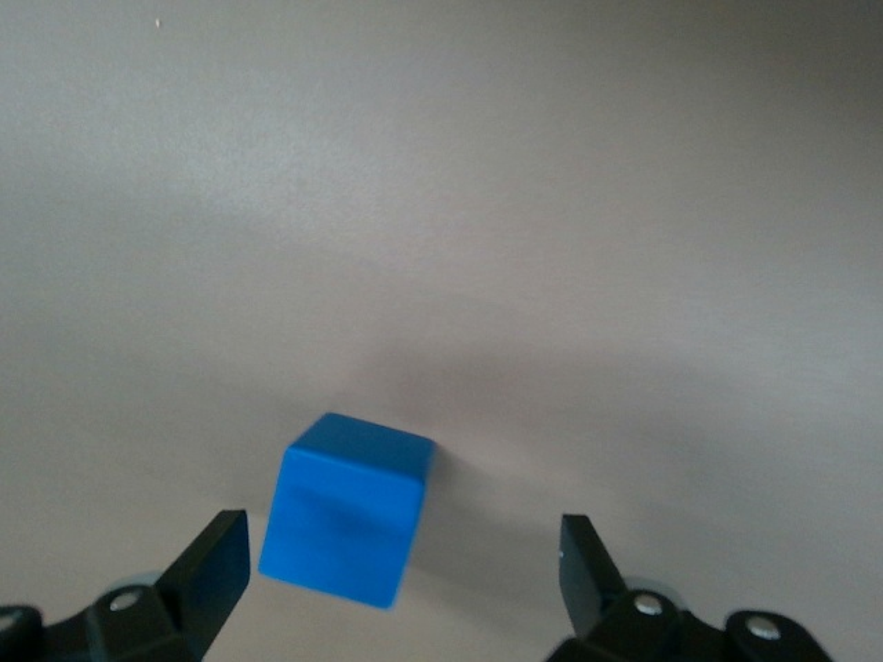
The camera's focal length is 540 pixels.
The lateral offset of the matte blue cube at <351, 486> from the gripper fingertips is two centimetres to the left.
